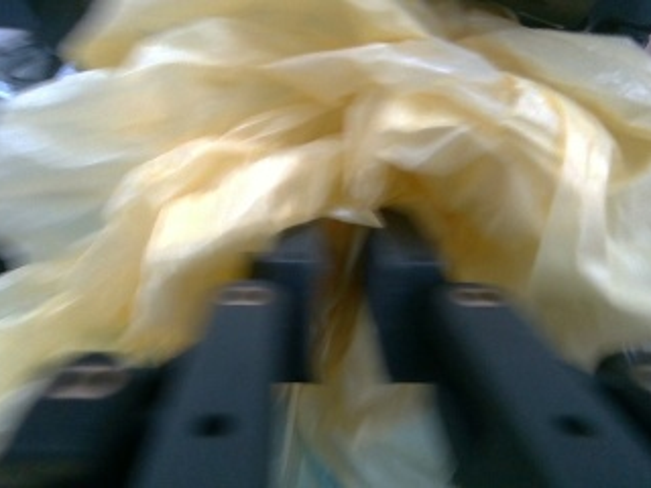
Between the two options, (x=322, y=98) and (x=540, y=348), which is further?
(x=322, y=98)

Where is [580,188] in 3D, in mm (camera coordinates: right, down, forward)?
(53, -12, 93)

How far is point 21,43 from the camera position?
1722 mm

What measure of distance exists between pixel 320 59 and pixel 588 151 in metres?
0.063

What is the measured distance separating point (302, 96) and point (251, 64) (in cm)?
1.7

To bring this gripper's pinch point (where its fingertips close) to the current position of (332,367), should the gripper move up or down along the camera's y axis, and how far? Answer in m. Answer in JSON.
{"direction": "down", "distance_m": 0.034}

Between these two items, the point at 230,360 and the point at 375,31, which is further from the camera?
the point at 375,31

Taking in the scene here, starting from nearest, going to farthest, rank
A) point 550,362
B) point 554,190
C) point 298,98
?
point 550,362 < point 554,190 < point 298,98

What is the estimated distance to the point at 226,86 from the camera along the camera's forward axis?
12.1 cm

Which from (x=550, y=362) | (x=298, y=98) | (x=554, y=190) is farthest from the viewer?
(x=298, y=98)

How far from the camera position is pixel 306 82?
4.36 inches

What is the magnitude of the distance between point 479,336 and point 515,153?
4.6 cm

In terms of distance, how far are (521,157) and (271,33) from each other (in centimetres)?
7.4

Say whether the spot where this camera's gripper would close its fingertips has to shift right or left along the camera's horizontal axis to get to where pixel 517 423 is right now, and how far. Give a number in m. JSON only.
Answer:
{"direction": "right", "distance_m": 0.022}

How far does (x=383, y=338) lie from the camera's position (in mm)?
89

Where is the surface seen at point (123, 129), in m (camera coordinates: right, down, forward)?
(-0.061, -0.035, 0.131)

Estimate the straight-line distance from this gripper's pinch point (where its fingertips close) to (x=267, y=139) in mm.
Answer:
28

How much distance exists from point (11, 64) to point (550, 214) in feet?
6.941

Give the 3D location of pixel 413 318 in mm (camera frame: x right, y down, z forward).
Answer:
(17, 15, 88)

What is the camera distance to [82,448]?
0.051 meters

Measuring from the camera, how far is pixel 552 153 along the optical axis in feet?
0.308

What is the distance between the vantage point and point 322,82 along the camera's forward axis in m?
0.109

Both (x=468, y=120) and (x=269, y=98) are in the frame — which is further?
(x=269, y=98)

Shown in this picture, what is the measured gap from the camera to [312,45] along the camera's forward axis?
120 millimetres

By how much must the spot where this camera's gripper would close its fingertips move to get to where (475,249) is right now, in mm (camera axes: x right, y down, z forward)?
(34, 6, -4)

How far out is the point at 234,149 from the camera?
11.3cm
